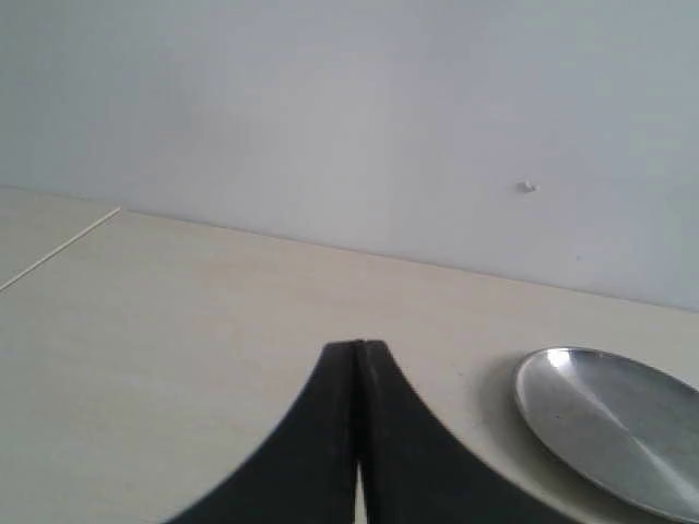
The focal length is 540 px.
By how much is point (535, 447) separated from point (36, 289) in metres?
0.488

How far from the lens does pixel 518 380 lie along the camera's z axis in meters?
0.489

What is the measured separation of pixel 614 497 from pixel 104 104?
688mm

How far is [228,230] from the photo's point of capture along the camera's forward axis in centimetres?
74.1

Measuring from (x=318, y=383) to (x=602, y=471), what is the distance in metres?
0.408

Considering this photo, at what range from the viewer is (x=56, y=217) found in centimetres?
70.5

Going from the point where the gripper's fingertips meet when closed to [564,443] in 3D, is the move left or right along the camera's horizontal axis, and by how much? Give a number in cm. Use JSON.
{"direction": "right", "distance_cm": 17.2}

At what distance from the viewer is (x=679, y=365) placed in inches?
22.69

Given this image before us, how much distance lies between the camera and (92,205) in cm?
75.4

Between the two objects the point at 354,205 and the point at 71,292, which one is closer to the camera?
the point at 71,292

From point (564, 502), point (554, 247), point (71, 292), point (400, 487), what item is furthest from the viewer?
point (554, 247)

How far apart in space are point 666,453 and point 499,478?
1.552 ft

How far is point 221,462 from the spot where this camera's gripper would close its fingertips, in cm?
30.0

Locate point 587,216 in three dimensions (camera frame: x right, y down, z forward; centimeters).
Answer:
(29.8, -2.6, 67.3)

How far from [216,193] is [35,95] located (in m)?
0.259

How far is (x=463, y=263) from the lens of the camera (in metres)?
0.723

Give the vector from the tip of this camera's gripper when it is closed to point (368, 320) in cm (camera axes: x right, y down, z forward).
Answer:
(2.1, 5.6, 45.5)

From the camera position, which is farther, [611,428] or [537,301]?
[537,301]

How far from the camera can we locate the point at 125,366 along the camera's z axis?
456mm

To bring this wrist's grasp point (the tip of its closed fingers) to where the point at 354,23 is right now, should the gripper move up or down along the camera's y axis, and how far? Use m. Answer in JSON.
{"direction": "up", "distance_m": 0.274}

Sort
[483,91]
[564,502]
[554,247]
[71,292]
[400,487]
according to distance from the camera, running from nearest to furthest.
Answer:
1. [400,487]
2. [564,502]
3. [71,292]
4. [483,91]
5. [554,247]

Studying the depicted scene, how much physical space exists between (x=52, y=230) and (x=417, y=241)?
1.507 ft

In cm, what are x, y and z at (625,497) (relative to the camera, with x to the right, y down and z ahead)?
(19.5, 18.2, 38.1)

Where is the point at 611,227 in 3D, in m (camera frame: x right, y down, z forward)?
(0.328, -0.013, 0.675)

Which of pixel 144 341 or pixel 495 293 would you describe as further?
pixel 495 293

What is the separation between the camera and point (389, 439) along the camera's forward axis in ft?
0.254

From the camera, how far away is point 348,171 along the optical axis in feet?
2.258
